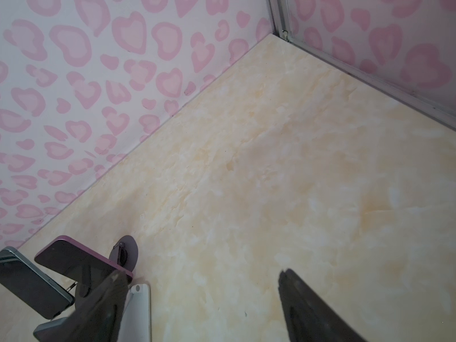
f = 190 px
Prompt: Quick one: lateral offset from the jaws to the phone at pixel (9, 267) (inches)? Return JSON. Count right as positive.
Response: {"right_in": -12.9}

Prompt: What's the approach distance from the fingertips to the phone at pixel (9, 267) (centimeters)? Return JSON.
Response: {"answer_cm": 16.7}

